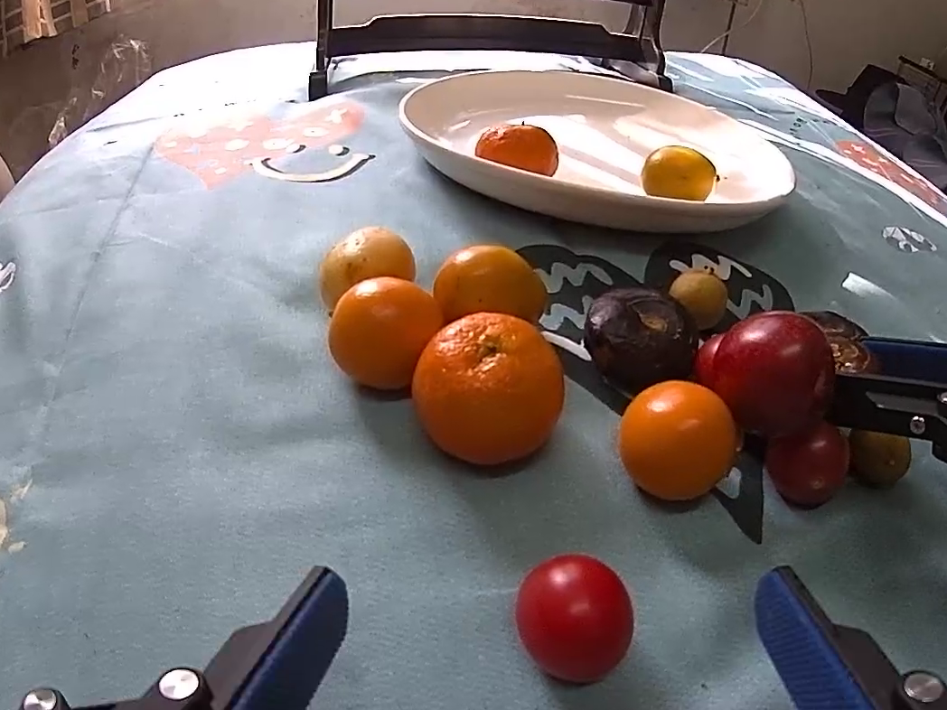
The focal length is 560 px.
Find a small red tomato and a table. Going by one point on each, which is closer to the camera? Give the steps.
Small red tomato: at (574, 616), depth ~ 11.7 cm
Table: at (189, 476), depth ~ 14.9 cm
Comparison: 11.7 < 14.9
Closer to the camera: small red tomato
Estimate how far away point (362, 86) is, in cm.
41.0
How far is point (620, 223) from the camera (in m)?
0.253
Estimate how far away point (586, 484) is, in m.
0.170
